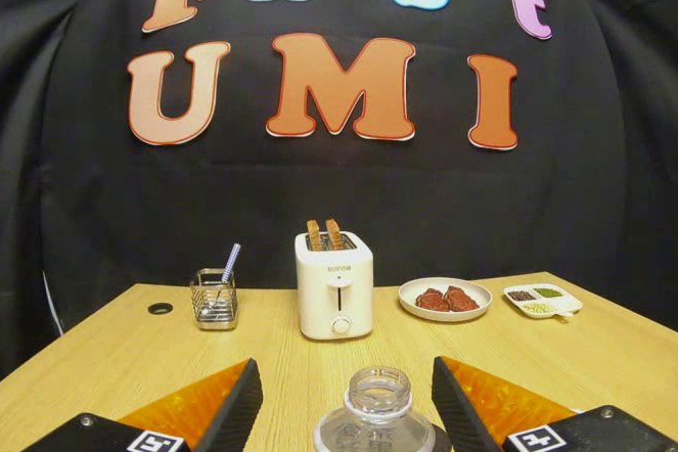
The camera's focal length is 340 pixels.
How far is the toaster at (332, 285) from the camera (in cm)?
51.9
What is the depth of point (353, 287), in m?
0.501
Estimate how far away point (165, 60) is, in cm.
66.1
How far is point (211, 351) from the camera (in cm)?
45.2
